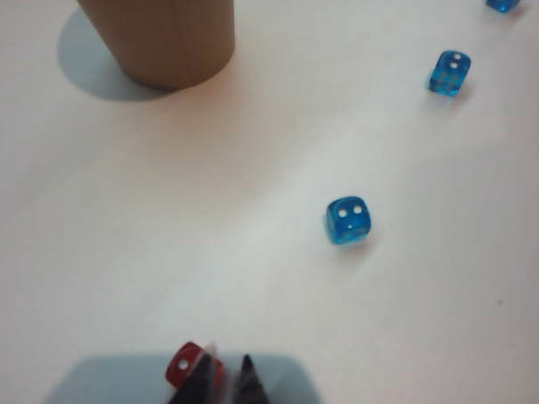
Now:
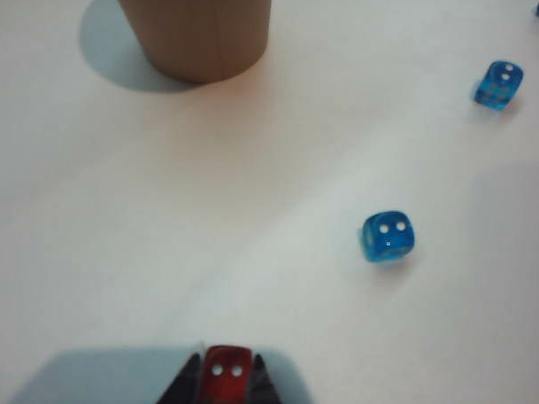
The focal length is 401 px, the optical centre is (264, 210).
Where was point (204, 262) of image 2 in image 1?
[183, 255]
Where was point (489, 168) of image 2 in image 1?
[442, 152]
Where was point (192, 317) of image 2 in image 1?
[173, 305]
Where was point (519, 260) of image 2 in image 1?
[470, 233]
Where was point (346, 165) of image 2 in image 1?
[310, 157]
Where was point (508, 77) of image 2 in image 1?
[456, 65]
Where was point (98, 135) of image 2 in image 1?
[80, 145]
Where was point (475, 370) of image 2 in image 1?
[431, 335]
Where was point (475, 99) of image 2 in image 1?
[429, 88]
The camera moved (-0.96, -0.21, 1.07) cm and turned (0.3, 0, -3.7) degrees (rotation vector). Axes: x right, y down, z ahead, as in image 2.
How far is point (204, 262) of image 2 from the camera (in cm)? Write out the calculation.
In image 1: (183, 255)
Lens distortion: small
With the camera's turn undone = (183, 255) rotated by (-0.3, 0, 3.7) degrees = (180, 252)
Parallax in x = 180 - 204 = -24 px
Pixels from centre = 180 - 264 = -84 px
Depth = (focal length * move right - pixels from centre * move ahead) / parallax = (401 * (-0.96) - (-84) * 1.07) / (-24) = (-384.96 - (-89.88)) / (-24) = -295.08 / (-24) = 12.3 cm
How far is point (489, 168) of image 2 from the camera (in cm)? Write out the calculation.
In image 1: (442, 152)
Lens distortion: small
With the camera's turn undone = (442, 152) rotated by (-0.3, 0, 3.7) degrees = (445, 166)
Parallax in x = 445 - 489 = -44 px
Pixels from centre = 445 - 264 = 181 px
Depth = (focal length * move right - pixels from centre * move ahead) / parallax = (401 * (-0.96) - 181 * 1.07) / (-44) = (-384.96 - 193.67) / (-44) = -578.63 / (-44) = 13.2 cm
